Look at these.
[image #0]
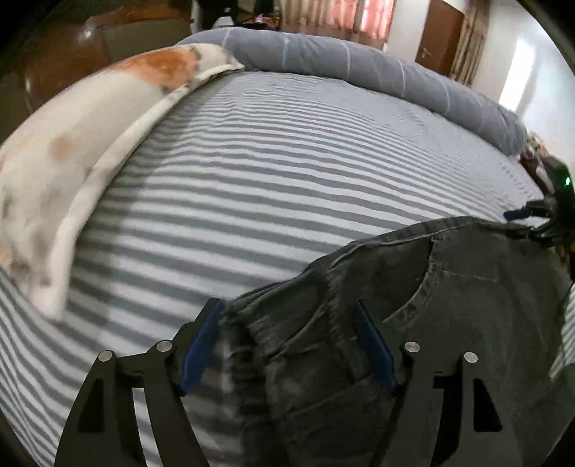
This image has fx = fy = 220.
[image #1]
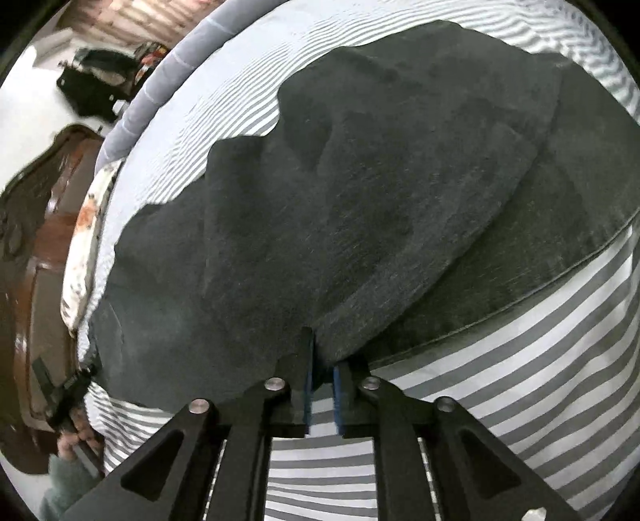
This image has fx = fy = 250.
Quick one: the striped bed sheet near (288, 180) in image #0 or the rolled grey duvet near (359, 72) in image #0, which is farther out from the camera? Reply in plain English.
The rolled grey duvet, it's more distant.
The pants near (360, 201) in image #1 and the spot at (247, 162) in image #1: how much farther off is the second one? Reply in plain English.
The spot at (247, 162) in image #1 sits 4 cm further back.
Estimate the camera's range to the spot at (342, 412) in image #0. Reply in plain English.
Depth: 8 cm.
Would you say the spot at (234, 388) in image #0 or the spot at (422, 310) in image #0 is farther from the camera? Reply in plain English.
The spot at (422, 310) in image #0, it's more distant.
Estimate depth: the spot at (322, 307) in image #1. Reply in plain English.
The spot at (322, 307) in image #1 sits about 12 cm away.
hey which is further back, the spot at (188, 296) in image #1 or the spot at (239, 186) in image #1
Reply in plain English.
The spot at (188, 296) in image #1 sits farther back.
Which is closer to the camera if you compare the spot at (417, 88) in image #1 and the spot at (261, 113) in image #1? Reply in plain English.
Going with the spot at (417, 88) in image #1.
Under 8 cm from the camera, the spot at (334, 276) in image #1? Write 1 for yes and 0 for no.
0
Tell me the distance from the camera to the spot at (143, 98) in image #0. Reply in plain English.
15 cm.
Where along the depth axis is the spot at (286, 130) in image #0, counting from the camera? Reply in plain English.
Somewhere near 24 cm.
